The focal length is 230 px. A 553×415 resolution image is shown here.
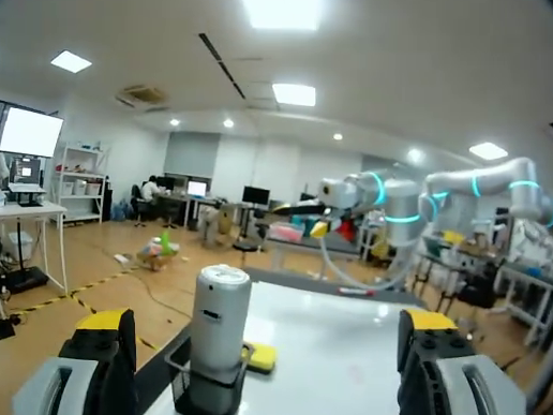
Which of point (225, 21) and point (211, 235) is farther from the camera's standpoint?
point (211, 235)

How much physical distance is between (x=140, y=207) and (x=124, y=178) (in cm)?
85.3

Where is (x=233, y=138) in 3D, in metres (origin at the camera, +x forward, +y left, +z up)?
(5.202, 1.028, 1.647)

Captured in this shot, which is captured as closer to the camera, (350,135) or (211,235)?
(211,235)

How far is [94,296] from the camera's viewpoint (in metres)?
1.36

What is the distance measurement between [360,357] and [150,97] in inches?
180.67

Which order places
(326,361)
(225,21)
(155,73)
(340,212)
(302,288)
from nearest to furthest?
(326,361), (340,212), (302,288), (225,21), (155,73)

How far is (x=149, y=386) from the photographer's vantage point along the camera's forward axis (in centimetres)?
19.7

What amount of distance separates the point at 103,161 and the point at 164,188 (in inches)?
70.38

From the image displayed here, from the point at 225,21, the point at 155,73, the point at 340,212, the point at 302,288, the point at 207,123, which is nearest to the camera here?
the point at 340,212

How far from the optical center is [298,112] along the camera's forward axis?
3.77m

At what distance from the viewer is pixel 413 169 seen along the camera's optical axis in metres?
4.26

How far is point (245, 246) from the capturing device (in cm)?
267.2

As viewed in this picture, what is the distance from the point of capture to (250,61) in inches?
92.33

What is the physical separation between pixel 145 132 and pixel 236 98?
2.81 metres

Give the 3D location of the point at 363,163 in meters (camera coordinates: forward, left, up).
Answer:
(4.999, -2.050, 1.039)

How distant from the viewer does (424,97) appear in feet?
7.24

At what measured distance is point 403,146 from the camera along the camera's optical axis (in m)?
4.07

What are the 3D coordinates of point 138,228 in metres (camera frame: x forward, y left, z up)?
(3.951, 2.758, -0.413)

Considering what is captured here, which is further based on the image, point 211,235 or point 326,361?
point 211,235

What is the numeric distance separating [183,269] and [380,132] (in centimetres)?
397.1

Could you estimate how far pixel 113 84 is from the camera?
8.806ft

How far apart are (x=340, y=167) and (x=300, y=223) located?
348.2 cm
